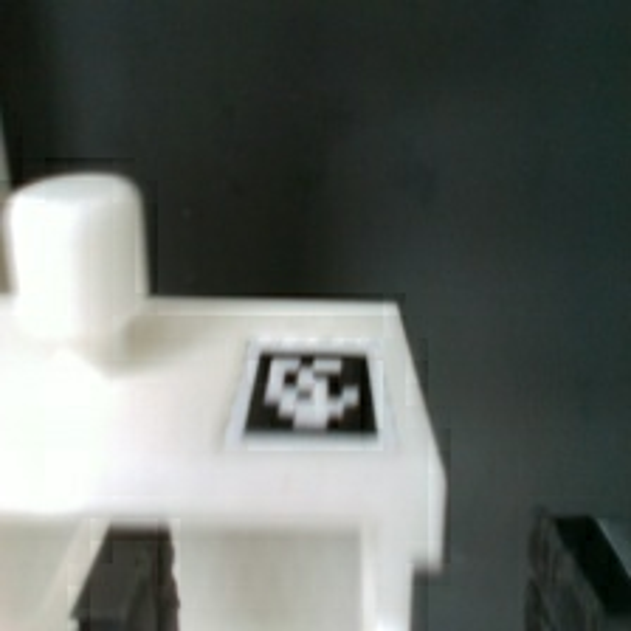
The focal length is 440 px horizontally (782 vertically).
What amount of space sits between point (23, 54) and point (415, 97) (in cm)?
12.2

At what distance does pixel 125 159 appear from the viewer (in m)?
0.145

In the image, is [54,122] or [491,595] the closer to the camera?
[54,122]

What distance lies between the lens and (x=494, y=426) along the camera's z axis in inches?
6.45

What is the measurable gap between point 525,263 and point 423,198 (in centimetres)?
3.7

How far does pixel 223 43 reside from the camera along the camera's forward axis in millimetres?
137

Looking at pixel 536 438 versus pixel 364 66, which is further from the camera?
pixel 536 438

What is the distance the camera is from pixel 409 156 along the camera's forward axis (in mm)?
143

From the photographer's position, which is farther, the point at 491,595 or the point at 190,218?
the point at 491,595

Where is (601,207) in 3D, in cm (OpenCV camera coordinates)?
(9.2, -1.9, 14.6)

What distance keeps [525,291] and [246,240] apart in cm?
9.6

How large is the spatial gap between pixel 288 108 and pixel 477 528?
115 millimetres

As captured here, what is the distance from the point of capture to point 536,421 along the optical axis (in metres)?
0.163

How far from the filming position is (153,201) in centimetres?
14.8

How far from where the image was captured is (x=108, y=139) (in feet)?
0.472

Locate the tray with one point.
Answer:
[198, 466]

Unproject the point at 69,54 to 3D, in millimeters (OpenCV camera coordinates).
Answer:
(-78, -45, 138)

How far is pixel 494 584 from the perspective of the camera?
0.180 metres
